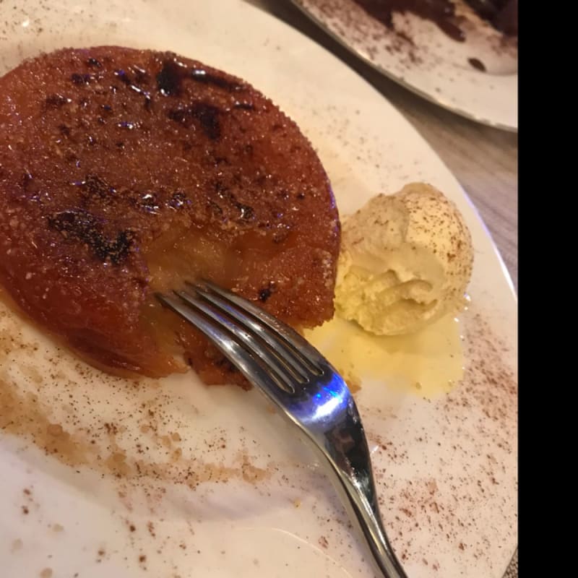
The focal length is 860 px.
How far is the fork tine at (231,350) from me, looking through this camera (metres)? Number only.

0.236

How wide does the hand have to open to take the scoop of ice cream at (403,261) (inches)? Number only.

1.8

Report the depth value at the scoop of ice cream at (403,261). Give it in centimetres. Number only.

27.9

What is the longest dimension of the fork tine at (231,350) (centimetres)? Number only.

4.5

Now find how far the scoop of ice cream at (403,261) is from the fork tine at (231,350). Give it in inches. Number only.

2.9

